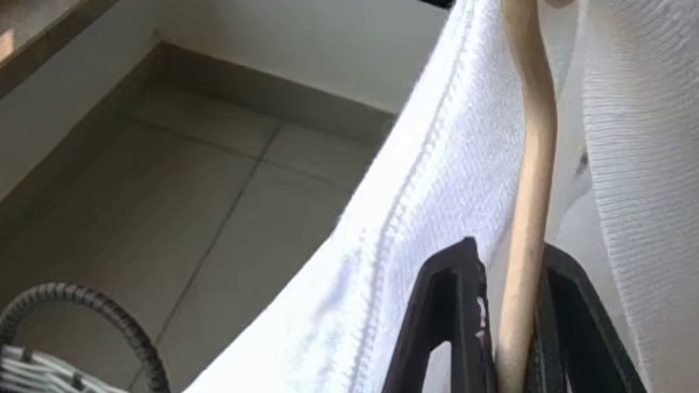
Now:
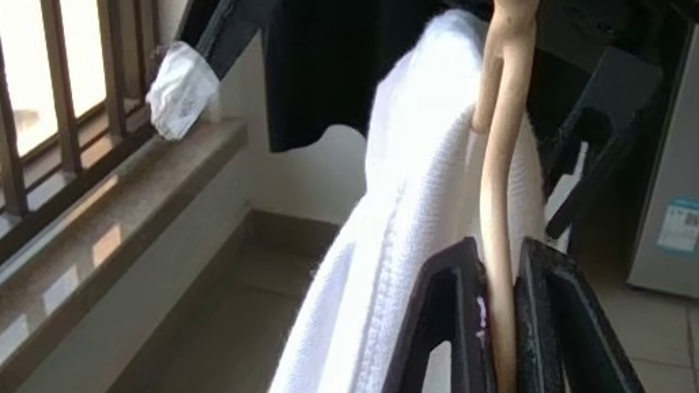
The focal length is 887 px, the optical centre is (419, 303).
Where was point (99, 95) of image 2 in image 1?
out of view
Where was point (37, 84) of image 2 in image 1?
out of view
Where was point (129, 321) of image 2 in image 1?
[19, 140]
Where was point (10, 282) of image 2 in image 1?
out of view
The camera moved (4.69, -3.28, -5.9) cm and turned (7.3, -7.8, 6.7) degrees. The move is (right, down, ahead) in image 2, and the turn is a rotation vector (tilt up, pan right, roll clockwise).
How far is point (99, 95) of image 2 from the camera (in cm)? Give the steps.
Match in image 1: out of view, so can't triangulate
Estimated depth ≈ 129.1 cm
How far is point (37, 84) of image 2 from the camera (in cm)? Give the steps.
Match in image 1: out of view, so can't triangulate
Estimated depth ≈ 114.6 cm
